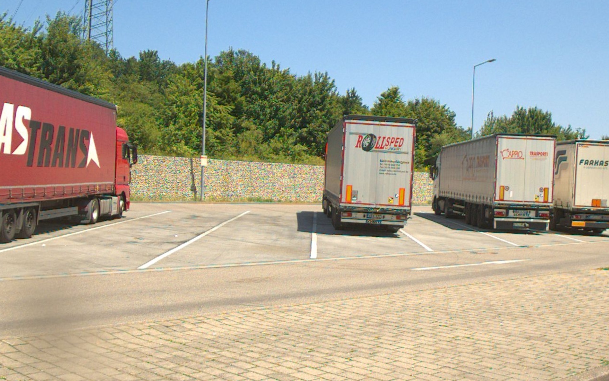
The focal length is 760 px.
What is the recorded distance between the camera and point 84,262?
53.1ft

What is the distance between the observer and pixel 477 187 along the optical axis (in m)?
35.0

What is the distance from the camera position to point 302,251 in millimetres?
20464

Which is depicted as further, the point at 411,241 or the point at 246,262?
the point at 411,241

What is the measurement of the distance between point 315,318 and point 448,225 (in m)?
27.0

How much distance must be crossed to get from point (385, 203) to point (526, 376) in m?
20.4

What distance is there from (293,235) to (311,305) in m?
15.9

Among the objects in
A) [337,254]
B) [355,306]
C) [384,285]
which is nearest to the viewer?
[355,306]

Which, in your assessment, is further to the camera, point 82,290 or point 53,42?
point 53,42

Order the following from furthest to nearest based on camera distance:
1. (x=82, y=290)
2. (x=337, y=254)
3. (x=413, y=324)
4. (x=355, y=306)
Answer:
1. (x=337, y=254)
2. (x=82, y=290)
3. (x=355, y=306)
4. (x=413, y=324)

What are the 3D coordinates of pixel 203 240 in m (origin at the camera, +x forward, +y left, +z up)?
(22.22, 2.91, -1.37)

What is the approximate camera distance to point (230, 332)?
7.65 m

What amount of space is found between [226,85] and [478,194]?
26058mm

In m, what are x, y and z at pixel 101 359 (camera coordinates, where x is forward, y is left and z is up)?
(6.40, 1.69, -1.34)

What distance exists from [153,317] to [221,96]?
155 ft

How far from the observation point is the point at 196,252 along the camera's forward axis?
62.3ft

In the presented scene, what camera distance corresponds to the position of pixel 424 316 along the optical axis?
29.3ft

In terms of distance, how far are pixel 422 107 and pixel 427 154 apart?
4.96 m

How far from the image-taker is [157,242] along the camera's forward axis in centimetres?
2100

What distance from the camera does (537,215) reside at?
32.0 m

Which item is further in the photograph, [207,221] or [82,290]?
[207,221]

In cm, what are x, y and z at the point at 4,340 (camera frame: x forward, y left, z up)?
(690, 267, -127)

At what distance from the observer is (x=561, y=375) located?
624 centimetres
